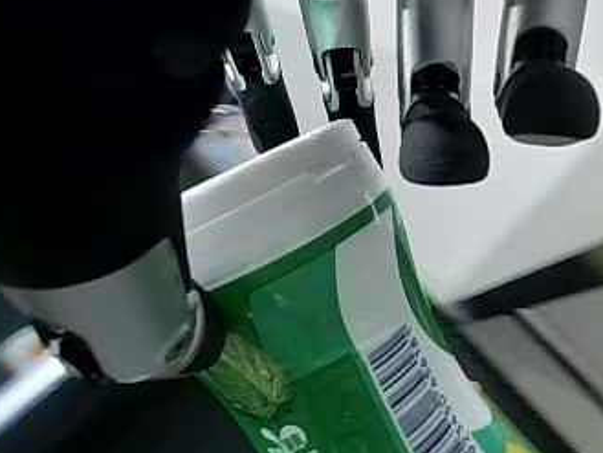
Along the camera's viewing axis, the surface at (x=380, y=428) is 11 cm out.
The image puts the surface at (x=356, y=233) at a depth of 11 cm.
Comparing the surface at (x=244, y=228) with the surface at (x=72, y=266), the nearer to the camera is the surface at (x=72, y=266).
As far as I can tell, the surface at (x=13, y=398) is 49 cm from the camera.
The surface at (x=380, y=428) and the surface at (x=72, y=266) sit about 7 cm from each other.
